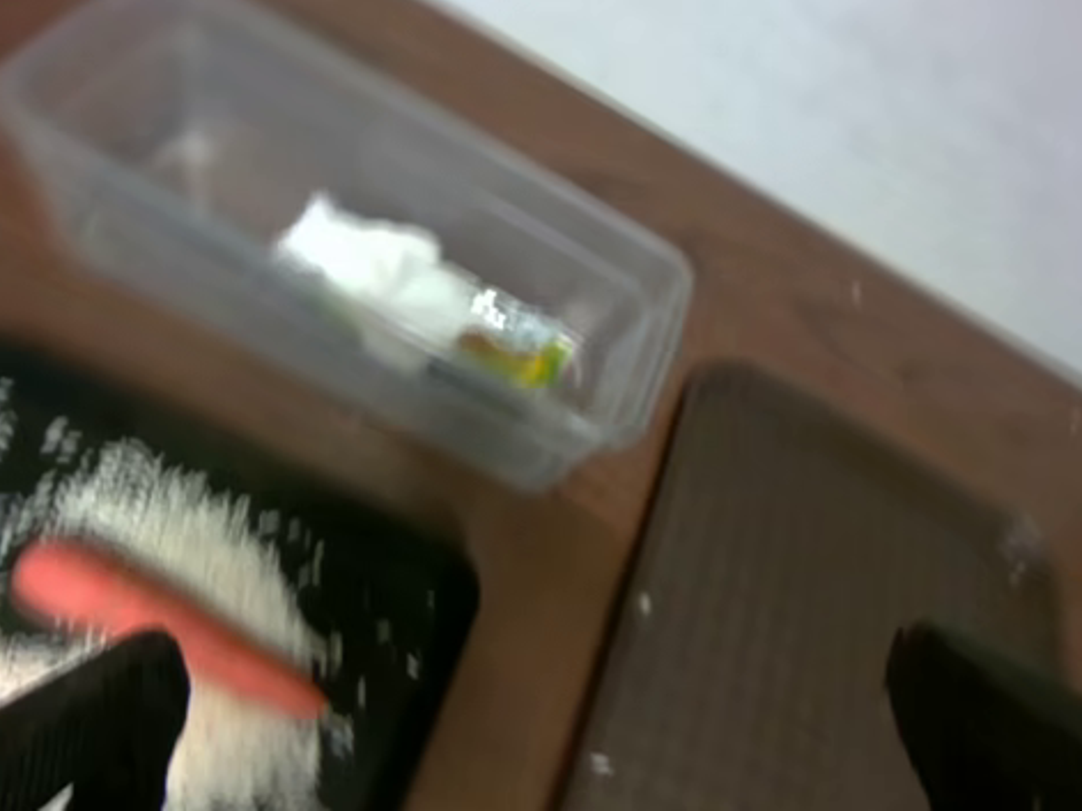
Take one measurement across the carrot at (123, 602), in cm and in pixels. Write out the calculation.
Physical span ≈ 12.2 cm
Edges: (16, 561), (299, 671)
Span in pixels = √((299 - 16)² + (671 - 561)²) = 304 px
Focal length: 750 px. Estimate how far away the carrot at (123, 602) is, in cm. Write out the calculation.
Distance from the camera = focal length · physical span / span in pixels = 750 · 12.2 / 304 = 30.1 cm
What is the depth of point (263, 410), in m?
0.388
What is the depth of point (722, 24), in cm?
53.7
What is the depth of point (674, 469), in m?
0.455
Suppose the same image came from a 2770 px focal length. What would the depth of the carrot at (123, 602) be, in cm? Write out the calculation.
Distance from the camera = focal length · physical span / span in pixels = 2770 · 12.2 / 304 = 111.2 cm
